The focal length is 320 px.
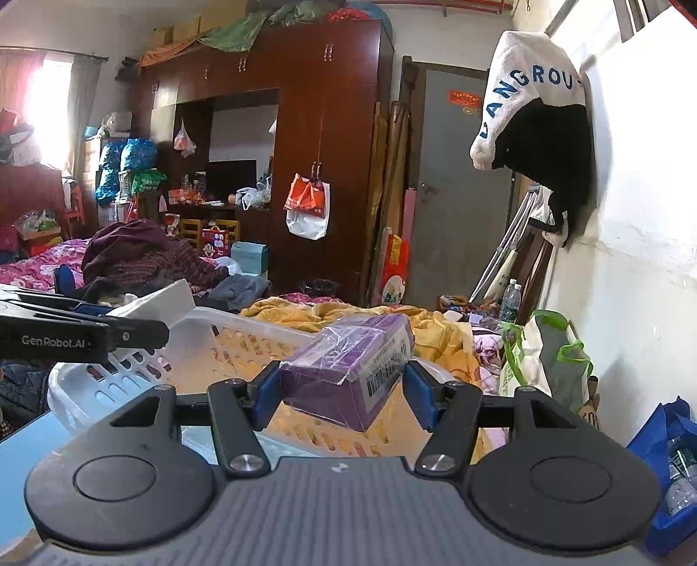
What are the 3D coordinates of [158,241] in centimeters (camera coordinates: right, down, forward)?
(-83.3, -22.1, 127.3)

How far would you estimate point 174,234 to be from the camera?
2.586 metres

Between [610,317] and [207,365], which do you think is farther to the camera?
[610,317]

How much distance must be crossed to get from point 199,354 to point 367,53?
243.6 cm

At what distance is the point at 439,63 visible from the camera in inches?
86.15

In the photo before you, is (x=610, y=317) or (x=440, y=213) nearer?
(x=610, y=317)

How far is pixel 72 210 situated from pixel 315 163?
2604 millimetres

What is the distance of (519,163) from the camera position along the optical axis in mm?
937

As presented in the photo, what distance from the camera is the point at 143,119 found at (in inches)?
103.03

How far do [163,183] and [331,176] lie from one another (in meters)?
1.714

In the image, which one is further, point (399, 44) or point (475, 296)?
point (399, 44)

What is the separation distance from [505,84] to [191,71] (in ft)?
9.332

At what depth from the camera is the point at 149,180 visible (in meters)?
2.516

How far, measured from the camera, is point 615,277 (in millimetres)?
697

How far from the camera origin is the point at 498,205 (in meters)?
2.295

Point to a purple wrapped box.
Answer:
(348, 370)

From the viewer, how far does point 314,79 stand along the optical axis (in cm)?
207.4

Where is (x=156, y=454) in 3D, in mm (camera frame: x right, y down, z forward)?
(-38, 33, 52)
